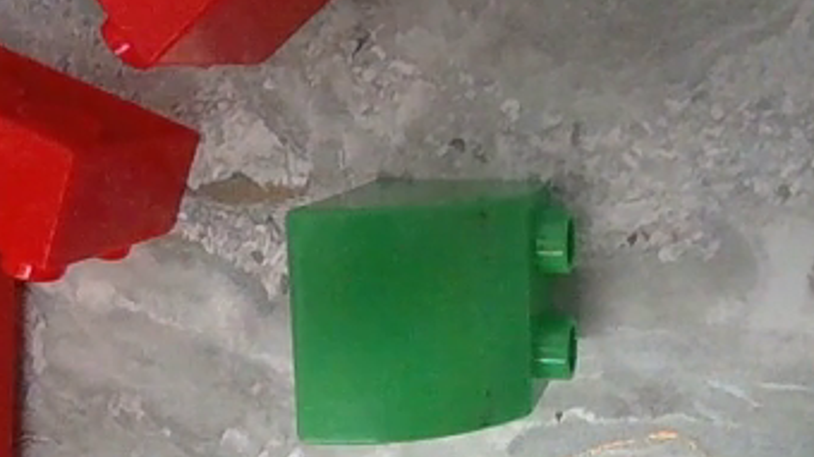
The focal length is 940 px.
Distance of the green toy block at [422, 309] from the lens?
0.122 m.
